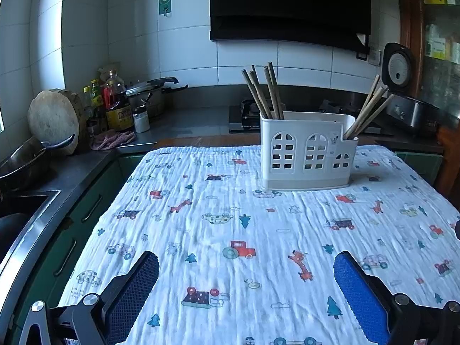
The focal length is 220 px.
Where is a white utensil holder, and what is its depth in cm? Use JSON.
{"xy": [306, 154], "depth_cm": 38.6}
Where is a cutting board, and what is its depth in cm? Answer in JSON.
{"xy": [66, 122], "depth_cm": 56.8}
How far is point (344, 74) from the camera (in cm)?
108.2
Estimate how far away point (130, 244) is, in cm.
30.4
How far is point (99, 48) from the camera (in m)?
0.79
